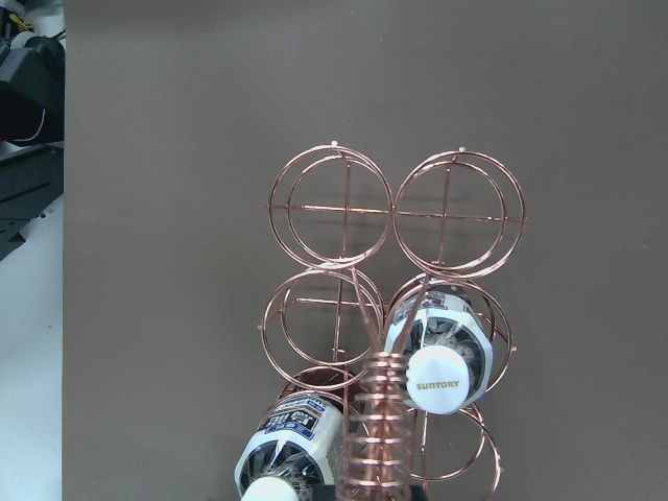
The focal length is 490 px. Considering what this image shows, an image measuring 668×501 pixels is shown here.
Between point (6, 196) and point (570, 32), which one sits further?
point (6, 196)

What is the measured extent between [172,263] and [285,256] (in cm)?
11.4

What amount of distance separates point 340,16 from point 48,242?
1.414ft

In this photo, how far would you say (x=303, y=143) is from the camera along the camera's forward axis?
46.5cm

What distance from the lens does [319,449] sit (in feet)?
0.986

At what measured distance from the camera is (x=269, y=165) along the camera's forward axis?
46.9cm

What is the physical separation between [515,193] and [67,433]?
0.508 m

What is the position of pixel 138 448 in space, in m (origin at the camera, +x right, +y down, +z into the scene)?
(-0.200, 0.199, 0.494)

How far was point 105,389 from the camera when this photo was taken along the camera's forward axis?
1.623ft

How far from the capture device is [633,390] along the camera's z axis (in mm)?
445

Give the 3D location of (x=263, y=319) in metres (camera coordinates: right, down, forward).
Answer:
(-0.069, 0.065, 0.474)

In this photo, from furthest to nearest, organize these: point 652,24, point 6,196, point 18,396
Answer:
1. point 18,396
2. point 6,196
3. point 652,24

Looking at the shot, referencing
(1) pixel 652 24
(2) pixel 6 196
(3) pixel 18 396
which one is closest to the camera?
(1) pixel 652 24

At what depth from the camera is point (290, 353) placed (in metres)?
0.475

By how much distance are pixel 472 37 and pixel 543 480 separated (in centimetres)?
41.9

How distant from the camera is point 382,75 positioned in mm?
455

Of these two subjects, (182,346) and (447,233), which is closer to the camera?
(447,233)

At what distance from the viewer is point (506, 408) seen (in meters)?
0.457

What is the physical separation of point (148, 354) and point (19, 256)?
247mm

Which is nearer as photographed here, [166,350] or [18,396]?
[166,350]

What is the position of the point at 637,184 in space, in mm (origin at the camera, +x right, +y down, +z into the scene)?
(273, -62, 437)

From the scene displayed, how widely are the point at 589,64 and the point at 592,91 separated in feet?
0.081

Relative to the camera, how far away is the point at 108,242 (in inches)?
19.18
